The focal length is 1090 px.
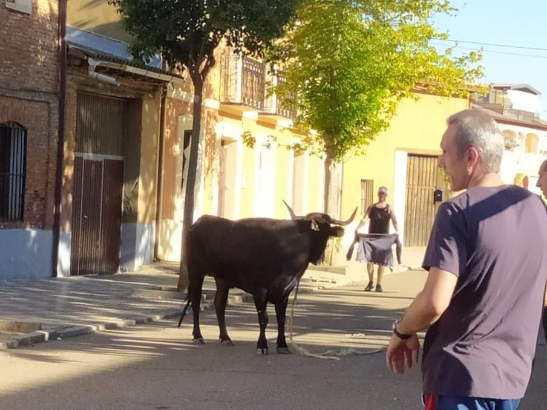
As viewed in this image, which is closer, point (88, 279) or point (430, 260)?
point (430, 260)

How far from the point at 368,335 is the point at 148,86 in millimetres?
10693

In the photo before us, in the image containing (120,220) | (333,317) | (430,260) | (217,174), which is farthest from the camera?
(217,174)

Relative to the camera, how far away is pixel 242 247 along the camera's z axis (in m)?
12.6

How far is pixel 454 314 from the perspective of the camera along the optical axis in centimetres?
421

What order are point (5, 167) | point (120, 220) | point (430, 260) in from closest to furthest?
point (430, 260)
point (5, 167)
point (120, 220)

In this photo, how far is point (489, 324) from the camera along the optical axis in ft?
13.8

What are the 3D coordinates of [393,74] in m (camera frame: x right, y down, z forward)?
(2.65, -2.89, 24.06)

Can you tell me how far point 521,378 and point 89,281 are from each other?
16716mm

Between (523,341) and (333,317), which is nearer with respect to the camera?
(523,341)

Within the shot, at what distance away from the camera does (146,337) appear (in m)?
13.3

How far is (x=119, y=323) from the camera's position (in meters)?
14.3

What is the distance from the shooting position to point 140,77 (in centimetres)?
2208

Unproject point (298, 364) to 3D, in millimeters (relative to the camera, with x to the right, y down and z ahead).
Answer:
(253, 1652, 11265)

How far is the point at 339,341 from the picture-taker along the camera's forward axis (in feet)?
43.1

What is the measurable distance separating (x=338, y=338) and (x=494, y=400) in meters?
9.34

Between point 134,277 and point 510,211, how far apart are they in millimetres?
18089

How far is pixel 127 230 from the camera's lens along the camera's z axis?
2322 cm

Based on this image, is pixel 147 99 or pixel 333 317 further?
pixel 147 99

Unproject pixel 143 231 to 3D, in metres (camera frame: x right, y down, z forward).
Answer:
(-2.79, 0.58, 23.57)

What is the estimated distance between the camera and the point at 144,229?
77.5ft

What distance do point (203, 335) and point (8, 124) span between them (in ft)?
24.6

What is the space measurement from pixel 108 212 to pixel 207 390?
13.6 m
